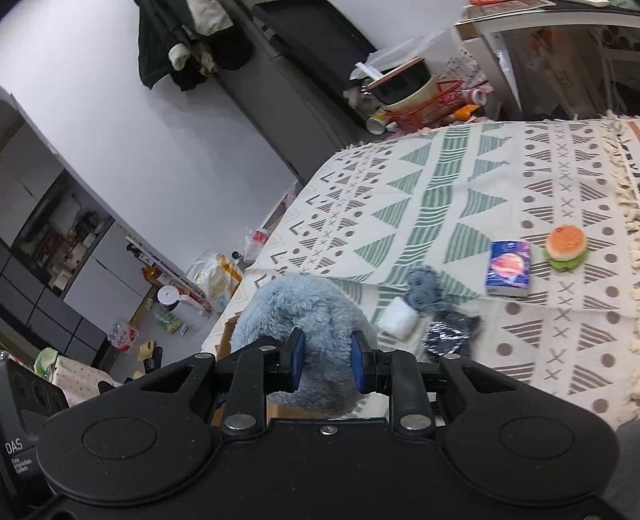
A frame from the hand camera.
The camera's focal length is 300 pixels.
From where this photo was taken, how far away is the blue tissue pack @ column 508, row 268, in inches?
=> It's roughly 11.3 inches from the lens.
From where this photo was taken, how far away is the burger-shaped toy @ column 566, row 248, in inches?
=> It's roughly 9.9 inches from the lens.
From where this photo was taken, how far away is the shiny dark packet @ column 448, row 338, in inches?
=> It's roughly 11.3 inches from the lens.
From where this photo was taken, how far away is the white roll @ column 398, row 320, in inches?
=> It's roughly 13.2 inches from the lens.
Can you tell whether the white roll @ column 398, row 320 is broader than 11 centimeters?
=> no
